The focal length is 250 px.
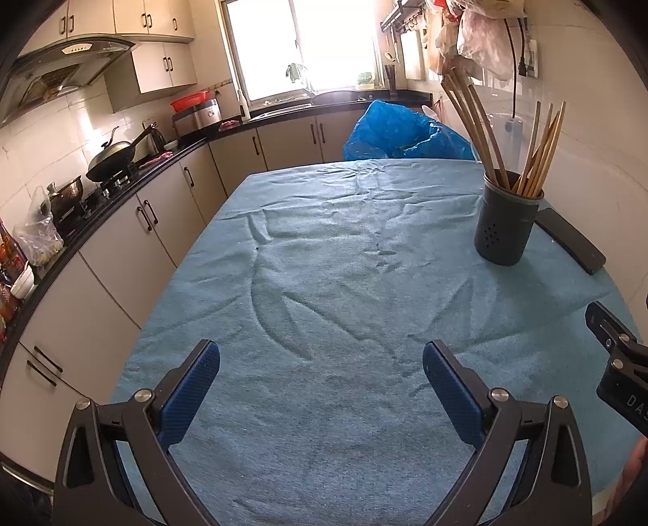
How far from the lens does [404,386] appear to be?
0.592 feet

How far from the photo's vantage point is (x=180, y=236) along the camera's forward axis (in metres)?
1.150

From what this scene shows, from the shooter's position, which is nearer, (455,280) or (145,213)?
(455,280)

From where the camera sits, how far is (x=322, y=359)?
214mm

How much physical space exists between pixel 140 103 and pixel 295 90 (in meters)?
1.255

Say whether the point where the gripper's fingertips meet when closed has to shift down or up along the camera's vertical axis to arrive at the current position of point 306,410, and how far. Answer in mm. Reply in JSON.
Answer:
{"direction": "down", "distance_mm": 78}

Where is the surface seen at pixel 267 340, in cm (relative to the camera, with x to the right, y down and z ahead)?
(-5.3, 6.9, 23.6)

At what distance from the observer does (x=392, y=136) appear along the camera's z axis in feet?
2.455

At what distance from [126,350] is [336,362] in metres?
0.974

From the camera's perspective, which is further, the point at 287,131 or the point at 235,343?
the point at 287,131

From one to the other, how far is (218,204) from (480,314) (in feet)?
5.493

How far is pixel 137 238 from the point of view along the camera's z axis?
842mm

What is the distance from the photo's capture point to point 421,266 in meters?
0.279

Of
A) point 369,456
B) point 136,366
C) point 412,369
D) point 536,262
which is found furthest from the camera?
point 536,262

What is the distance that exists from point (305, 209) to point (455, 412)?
38.8cm

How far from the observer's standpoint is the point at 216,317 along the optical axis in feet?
0.874

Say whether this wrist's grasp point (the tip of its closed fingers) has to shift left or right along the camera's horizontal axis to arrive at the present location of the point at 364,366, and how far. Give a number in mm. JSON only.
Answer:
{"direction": "right", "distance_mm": 37}

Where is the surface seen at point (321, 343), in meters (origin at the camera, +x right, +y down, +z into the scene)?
(0.000, 0.068, 0.227)

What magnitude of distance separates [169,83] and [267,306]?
194.4cm

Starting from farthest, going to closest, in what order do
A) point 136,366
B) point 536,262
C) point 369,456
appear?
point 536,262
point 136,366
point 369,456

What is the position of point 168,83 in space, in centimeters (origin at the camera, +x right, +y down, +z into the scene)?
(-110.0, -134.4, 113.9)

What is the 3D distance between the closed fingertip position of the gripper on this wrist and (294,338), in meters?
0.111

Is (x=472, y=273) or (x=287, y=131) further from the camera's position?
(x=287, y=131)

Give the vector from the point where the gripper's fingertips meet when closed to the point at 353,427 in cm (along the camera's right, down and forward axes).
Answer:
(2.5, 8.6, 3.2)

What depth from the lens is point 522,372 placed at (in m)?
0.157

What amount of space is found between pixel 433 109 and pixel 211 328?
1.529m

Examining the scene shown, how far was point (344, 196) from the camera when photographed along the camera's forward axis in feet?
1.430
